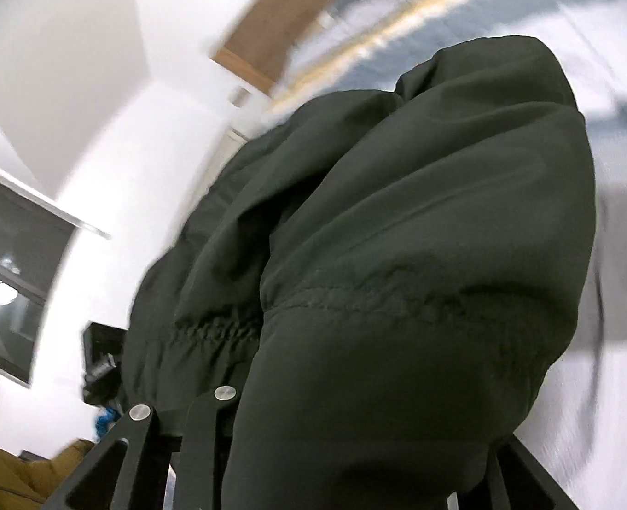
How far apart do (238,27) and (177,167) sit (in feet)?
3.113

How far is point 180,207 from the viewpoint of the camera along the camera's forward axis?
62.97 inches

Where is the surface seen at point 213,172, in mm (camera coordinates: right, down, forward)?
(-678, -568, 1803)

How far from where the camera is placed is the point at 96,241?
4.019 feet

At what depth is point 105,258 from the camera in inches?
49.02

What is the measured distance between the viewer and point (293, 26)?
1.092 meters

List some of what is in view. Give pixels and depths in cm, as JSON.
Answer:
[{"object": "wooden headboard", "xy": [268, 39], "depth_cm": 118.6}]

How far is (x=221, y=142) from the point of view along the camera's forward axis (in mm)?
1883

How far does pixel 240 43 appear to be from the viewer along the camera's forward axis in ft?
3.996

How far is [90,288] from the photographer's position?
116.7 centimetres

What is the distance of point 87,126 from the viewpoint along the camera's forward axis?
1.179 m

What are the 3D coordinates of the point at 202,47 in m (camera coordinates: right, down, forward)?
(-0.640, -1.226, 1.250)

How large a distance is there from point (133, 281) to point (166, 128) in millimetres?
1022

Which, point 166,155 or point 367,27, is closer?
point 367,27

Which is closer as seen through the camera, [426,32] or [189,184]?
[426,32]

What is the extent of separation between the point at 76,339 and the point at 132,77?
66.02 inches

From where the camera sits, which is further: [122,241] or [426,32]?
[122,241]

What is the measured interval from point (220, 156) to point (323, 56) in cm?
121.5
